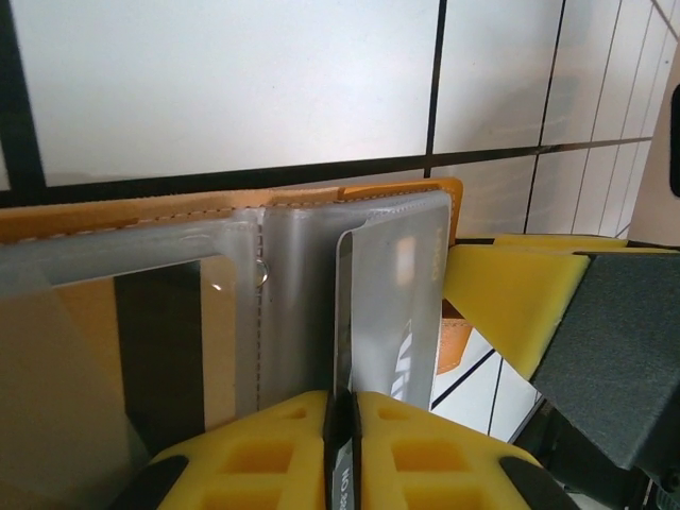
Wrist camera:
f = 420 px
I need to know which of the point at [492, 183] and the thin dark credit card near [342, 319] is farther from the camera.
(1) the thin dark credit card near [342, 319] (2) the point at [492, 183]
(2) the point at [492, 183]
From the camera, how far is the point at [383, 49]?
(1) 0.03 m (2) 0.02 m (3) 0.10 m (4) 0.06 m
(3) 0.10 m
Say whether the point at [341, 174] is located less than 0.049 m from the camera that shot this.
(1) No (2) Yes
(1) No
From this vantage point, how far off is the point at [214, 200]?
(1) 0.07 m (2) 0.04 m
(1) 0.07 m
